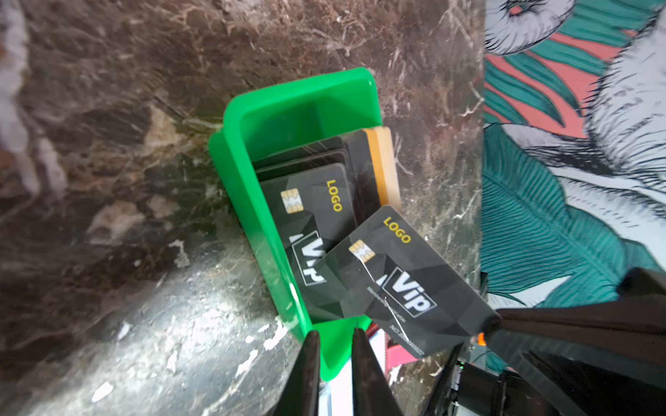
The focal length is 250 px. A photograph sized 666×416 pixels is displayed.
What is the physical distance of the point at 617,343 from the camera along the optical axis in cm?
10.5

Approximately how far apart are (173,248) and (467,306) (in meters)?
0.141

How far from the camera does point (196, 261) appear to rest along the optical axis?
4.51 inches

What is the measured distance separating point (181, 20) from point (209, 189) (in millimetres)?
67

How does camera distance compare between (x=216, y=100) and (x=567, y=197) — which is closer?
(x=216, y=100)

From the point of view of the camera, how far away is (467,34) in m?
0.397

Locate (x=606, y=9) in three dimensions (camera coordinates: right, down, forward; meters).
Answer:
(0.488, -0.330, 0.431)

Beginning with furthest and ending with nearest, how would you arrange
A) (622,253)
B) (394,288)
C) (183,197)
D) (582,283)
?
1. (582,283)
2. (622,253)
3. (394,288)
4. (183,197)

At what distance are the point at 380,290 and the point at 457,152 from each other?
1.122 ft

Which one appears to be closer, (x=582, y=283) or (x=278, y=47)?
(x=278, y=47)

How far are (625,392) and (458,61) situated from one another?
0.389m

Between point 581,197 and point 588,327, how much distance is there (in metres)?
0.563

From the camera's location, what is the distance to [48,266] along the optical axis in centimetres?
8.1

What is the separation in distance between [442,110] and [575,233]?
1.465 feet

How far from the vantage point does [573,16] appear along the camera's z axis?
45.8 centimetres

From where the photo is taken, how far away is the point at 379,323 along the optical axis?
5.62 inches

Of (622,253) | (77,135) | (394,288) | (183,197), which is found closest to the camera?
(77,135)

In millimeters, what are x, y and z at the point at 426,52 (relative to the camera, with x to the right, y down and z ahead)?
(108, -169, 284)

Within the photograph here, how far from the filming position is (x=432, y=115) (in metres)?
0.312

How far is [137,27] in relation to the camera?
9.1 cm

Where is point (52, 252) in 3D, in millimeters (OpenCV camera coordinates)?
(-91, 13, 81)

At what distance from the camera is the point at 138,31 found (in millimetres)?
92

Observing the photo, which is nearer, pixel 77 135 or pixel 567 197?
pixel 77 135
